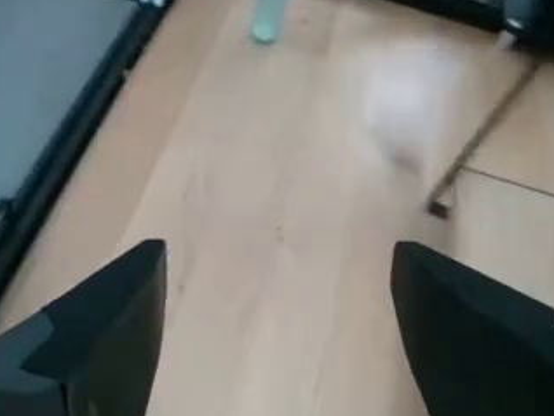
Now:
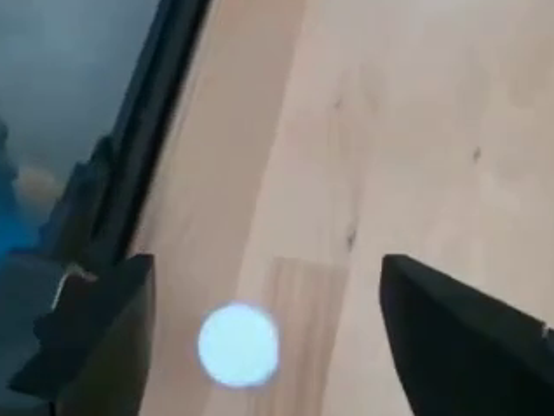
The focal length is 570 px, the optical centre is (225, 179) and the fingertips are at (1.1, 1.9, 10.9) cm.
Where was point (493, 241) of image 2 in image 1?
[283, 298]
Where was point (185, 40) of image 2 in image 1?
[84, 136]
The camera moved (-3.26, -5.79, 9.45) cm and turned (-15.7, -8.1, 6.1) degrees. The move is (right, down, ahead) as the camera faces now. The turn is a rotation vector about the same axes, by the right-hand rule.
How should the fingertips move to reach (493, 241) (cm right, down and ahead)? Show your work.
Same point in image 1: (283, 298)
Lens distortion: small
Corrected for the turn = (283, 298) rotated by (15.7, 8.1, -6.1) degrees = (369, 130)
Shift in x = 369 - 493 = -124 px
Pixels from centre = 369 - 225 = 144 px
Depth = (focal length × move right - pixels from centre × move ahead) / shift = (570 × (-3.26) - 144 × 9.45) / (-124) = (-1858.2 - 1360.8) / (-124) = -3219 / (-124) = 26.0 cm
Right of the camera = (x - centre x) × depth / focal length = (493 - 225) × 26.0 / 570 = 12.2 cm
Down from the camera = (y - centre y) × depth / focal length = (241 - 179) × 26.0 / 570 = 2.8 cm
From the fingertips = (right, down, depth) - fingertips = (12.2, 2.8, 26.0) - (1.1, 1.9, 10.9) = (11.1, 0.9, 15.1) cm
Is that point where the fingertips would close? no
